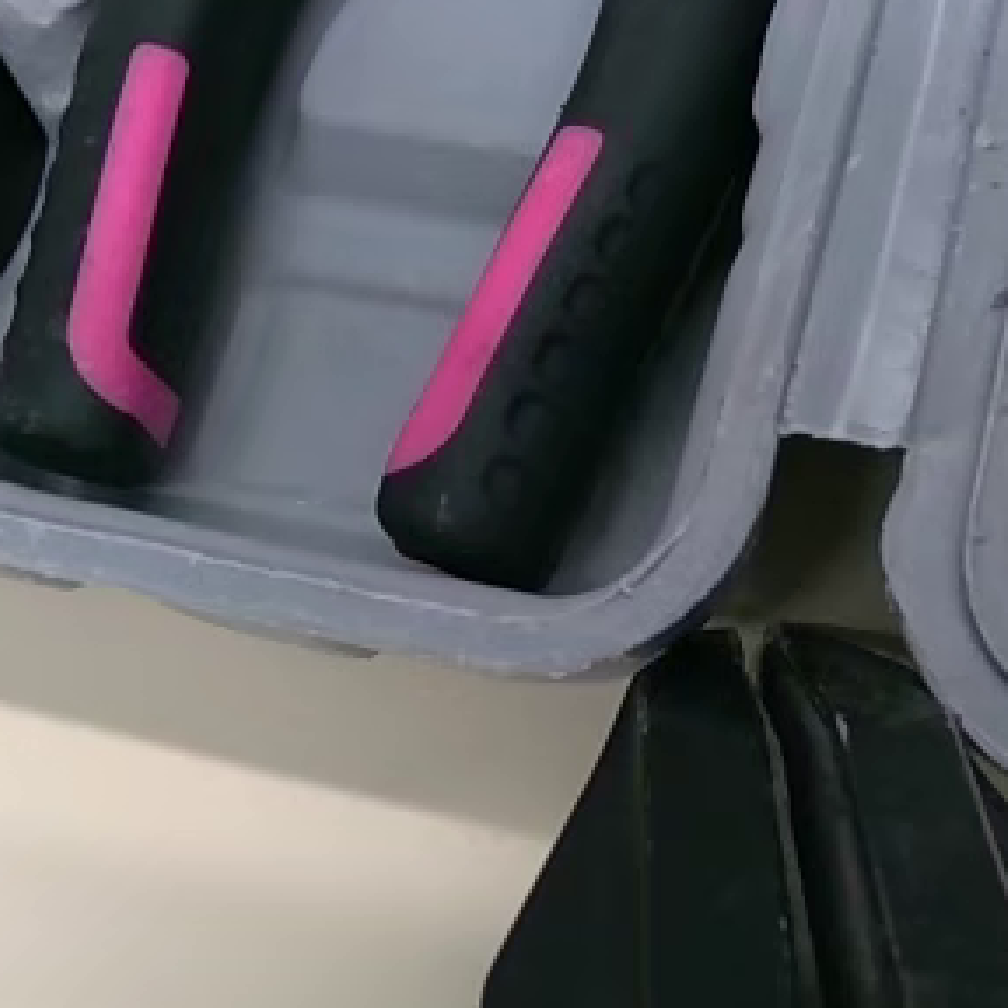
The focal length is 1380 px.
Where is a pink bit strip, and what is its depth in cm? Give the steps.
Location: (575, 148)
Edge pixels: (411, 466), (586, 130)
Span in pixels = √((586 − 411)² + (466 − 130)²) = 379 px
Real span ≈ 2.7 cm
Depth = focal length × real span / span in pixels = 1380 × 2.7 / 379 = 9.8 cm
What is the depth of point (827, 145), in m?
0.093
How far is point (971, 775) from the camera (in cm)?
8.1
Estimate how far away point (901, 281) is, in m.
0.090
